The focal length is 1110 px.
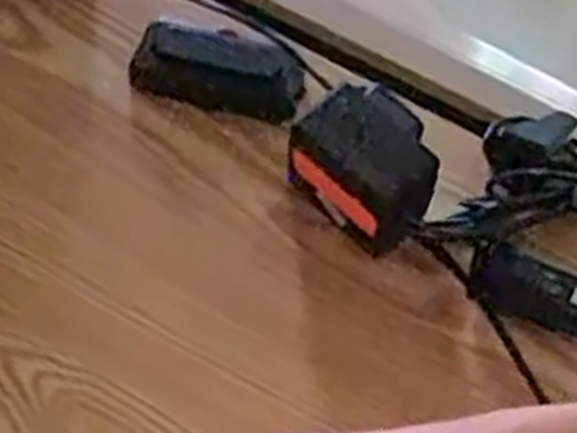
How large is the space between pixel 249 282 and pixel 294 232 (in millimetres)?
41

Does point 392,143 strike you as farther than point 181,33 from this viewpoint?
No

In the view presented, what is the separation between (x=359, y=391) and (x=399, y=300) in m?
0.060

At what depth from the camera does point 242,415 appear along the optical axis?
0.629 meters

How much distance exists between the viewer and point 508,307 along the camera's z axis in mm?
641

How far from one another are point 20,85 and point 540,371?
37.4 centimetres

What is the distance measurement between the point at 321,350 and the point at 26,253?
18.9 cm

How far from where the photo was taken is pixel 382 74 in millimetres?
749

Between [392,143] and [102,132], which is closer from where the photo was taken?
[392,143]

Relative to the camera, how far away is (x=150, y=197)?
69.3 centimetres

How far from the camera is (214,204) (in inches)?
27.14

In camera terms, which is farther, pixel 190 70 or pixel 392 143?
pixel 190 70

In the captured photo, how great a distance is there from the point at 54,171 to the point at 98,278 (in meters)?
0.081

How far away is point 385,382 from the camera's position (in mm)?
643

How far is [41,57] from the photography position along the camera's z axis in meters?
0.731

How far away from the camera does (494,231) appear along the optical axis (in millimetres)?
646

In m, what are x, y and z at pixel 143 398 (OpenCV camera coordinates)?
(-0.083, 0.105, 0.629)

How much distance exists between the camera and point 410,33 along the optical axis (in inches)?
29.54

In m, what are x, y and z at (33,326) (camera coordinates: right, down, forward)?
(-0.151, 0.065, 0.644)

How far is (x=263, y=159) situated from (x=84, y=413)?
0.193 meters

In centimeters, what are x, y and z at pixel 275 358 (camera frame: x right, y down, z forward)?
(-0.8, 8.4, 64.9)
